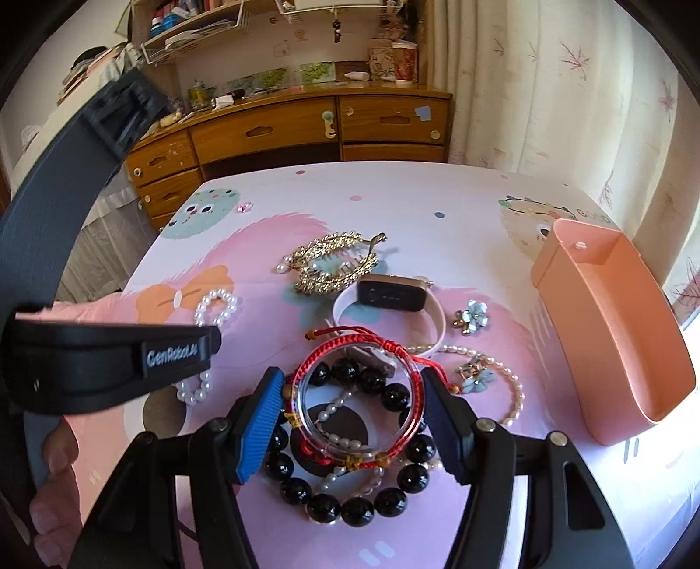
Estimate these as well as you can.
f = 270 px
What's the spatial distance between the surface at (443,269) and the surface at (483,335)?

6.4 cm.

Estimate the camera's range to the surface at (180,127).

60.5 cm.

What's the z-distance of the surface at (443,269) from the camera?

19.9 cm.

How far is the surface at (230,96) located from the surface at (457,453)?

103.1 cm.

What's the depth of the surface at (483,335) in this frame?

15.9 cm.

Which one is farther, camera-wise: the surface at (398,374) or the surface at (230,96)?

The surface at (230,96).

